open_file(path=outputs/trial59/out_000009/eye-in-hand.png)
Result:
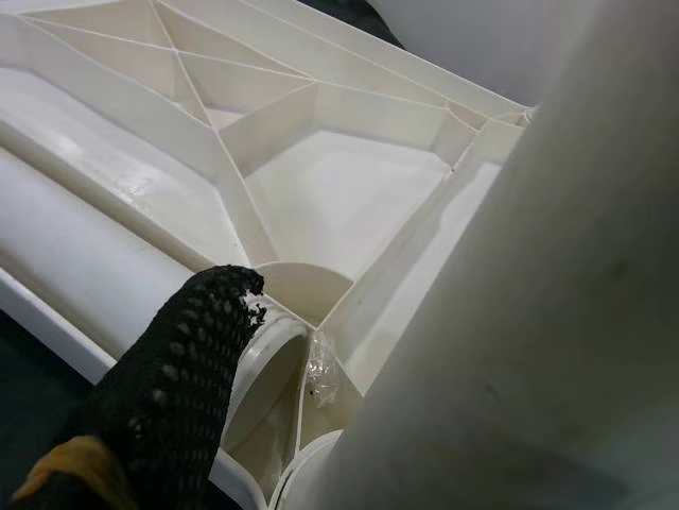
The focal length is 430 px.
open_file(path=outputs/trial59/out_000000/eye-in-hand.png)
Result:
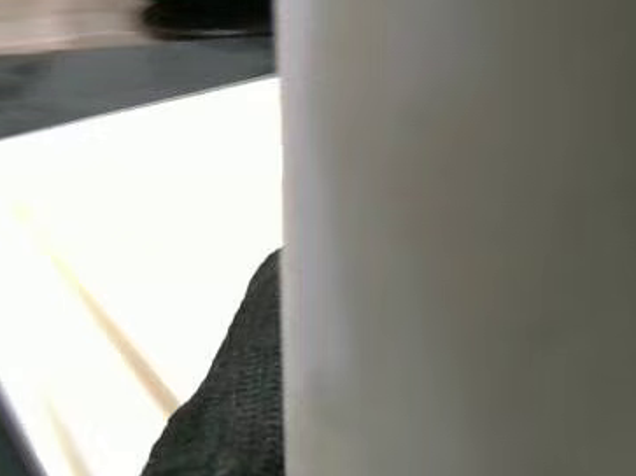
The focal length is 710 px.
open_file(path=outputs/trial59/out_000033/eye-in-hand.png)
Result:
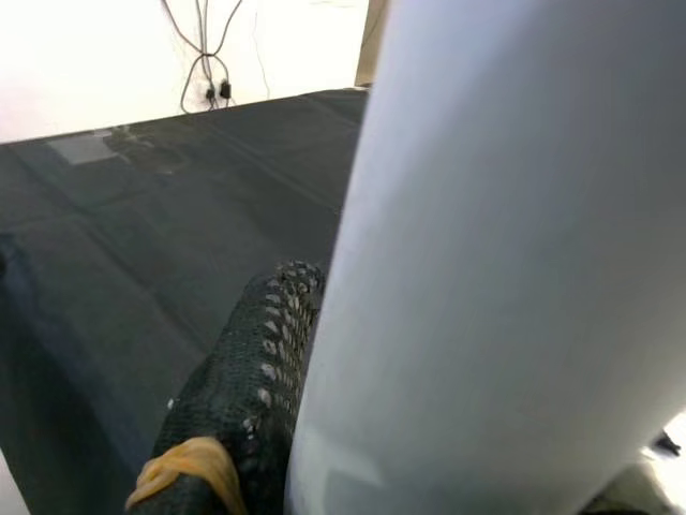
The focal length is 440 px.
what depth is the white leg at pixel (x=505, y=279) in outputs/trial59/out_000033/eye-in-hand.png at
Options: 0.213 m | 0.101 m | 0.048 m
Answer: 0.048 m
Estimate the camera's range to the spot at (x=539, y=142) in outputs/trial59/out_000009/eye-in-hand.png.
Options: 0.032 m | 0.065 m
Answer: 0.065 m
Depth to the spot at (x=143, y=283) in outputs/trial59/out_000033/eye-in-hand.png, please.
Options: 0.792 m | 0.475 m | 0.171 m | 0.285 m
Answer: 0.285 m
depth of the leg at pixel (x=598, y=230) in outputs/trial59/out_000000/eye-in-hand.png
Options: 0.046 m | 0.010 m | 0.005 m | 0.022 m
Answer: 0.046 m
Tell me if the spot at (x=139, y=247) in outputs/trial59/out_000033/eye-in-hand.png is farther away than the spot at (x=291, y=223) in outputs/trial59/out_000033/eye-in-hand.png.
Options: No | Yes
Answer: No
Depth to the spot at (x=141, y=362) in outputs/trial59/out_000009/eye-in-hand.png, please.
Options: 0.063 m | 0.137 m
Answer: 0.063 m
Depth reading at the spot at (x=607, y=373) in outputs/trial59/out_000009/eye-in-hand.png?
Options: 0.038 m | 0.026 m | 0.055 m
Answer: 0.055 m
